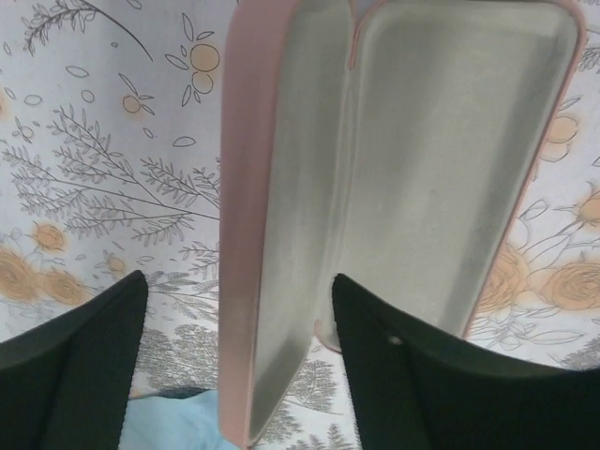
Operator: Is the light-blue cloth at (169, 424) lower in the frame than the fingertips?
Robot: Yes
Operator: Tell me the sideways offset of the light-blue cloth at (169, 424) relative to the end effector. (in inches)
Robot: Left 2.2 in
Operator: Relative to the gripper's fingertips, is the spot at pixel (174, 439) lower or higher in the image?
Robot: Lower
